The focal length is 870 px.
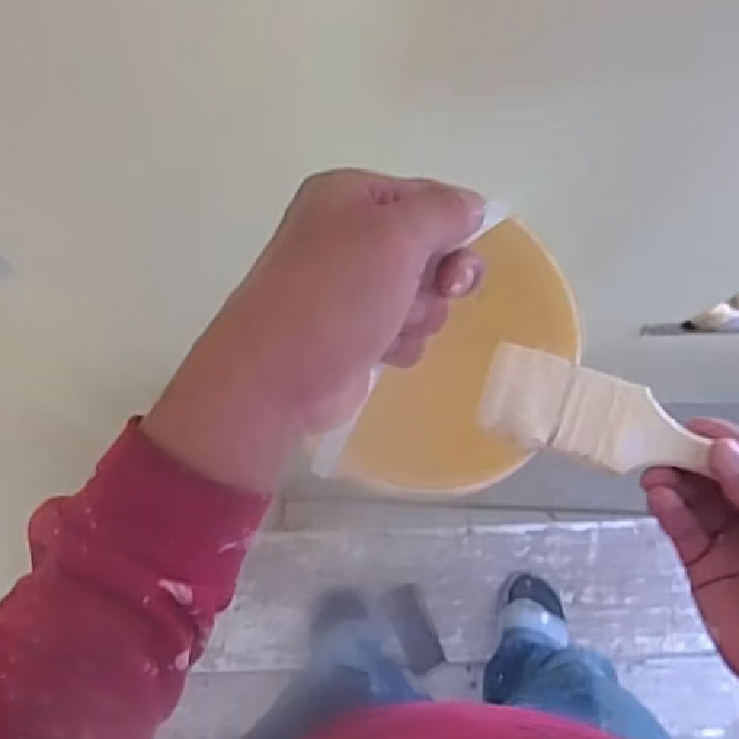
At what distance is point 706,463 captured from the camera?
1.416 feet

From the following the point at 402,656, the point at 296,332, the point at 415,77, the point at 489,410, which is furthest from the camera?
the point at 402,656

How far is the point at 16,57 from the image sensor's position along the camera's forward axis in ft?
2.953

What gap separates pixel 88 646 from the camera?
11.31 inches

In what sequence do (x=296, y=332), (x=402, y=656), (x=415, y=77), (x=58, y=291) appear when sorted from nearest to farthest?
1. (x=296, y=332)
2. (x=58, y=291)
3. (x=415, y=77)
4. (x=402, y=656)

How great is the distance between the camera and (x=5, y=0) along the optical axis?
0.869 meters

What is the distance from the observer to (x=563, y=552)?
4.480 feet

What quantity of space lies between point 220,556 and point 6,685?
0.275 feet

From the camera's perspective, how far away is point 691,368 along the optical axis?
2046 millimetres

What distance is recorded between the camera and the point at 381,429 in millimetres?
1356

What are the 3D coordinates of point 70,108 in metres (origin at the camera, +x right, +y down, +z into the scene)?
(-0.328, -0.286, 0.954)

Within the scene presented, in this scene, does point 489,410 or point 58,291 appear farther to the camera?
point 58,291

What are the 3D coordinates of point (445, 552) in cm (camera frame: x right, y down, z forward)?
(12.0, 28.8, 135.6)

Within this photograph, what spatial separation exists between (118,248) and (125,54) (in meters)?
0.217

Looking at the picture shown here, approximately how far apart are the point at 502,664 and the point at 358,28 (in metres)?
0.916

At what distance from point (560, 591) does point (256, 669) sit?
492 millimetres

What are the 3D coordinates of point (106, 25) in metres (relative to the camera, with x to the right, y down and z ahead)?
(-0.281, -0.367, 0.936)

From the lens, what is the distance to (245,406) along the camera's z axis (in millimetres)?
279

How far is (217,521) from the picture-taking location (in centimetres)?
29.9

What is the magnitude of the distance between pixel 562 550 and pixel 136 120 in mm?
889

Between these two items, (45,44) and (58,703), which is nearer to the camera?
(58,703)

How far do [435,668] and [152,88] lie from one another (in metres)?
0.907
